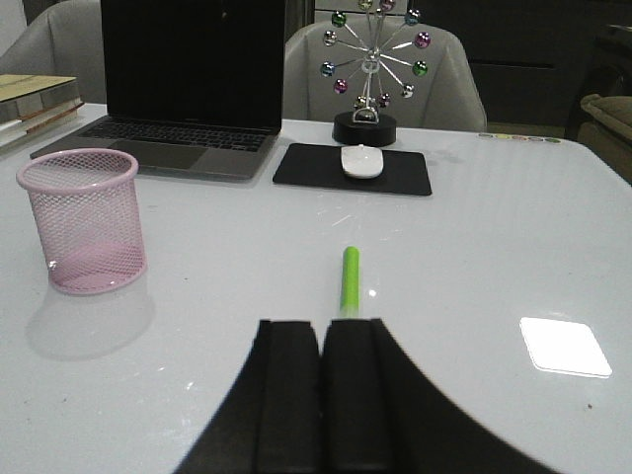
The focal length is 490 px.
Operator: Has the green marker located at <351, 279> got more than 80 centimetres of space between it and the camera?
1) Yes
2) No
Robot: 2)
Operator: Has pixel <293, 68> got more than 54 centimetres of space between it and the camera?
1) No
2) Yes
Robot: 2)
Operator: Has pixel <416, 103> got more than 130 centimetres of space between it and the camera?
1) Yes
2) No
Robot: 2)
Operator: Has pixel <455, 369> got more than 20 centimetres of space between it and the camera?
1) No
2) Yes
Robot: 2)
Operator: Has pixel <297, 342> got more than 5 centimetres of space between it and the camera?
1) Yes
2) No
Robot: 1)
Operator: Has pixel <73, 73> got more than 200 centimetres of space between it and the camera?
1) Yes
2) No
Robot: 2)
